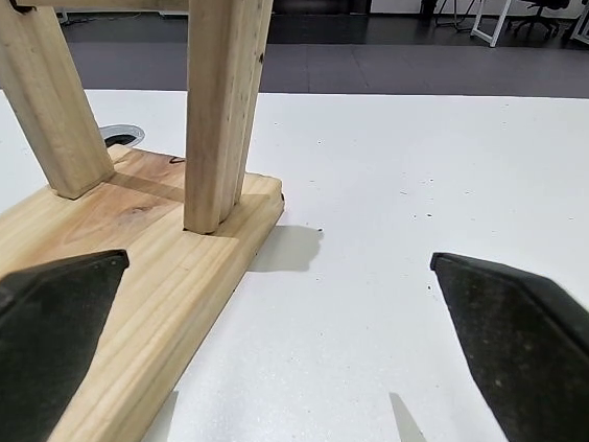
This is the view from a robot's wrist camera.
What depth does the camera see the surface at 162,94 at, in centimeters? ~41.7cm
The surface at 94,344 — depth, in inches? ~3.1in
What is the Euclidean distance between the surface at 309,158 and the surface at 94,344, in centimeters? ~23.6cm
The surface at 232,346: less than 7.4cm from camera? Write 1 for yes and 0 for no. 0
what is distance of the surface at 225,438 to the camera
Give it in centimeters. ~11.5cm
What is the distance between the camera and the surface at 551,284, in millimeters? ~65mm
